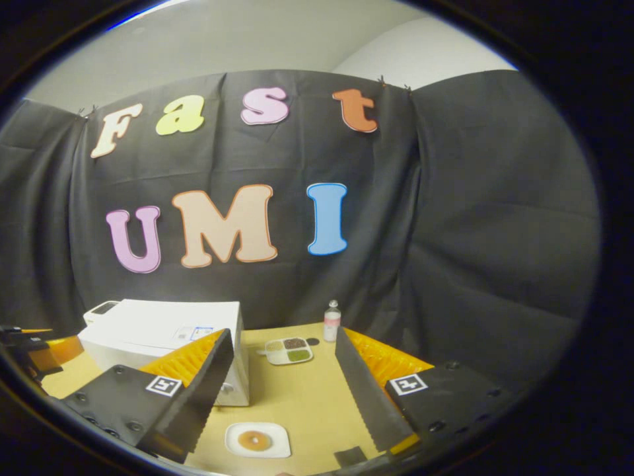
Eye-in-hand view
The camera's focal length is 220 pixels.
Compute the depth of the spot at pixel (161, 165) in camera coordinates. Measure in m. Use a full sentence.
The range from the camera to the spot at pixel (161, 165) is 0.577 metres.
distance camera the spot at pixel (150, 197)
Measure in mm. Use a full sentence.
The camera sees the spot at pixel (150, 197) at a depth of 581 millimetres.
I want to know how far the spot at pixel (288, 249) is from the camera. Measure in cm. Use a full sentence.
Relative to the camera, the spot at pixel (288, 249) sits at a depth of 76.6 centimetres.
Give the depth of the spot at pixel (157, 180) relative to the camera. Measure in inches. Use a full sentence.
From the viewpoint of this photo, the spot at pixel (157, 180) is 22.9 inches away.
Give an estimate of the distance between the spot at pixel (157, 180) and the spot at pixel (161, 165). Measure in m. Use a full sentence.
The segment joining the spot at pixel (157, 180) and the spot at pixel (161, 165) has a length of 0.068 metres.
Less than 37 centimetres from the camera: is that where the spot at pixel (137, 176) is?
No.
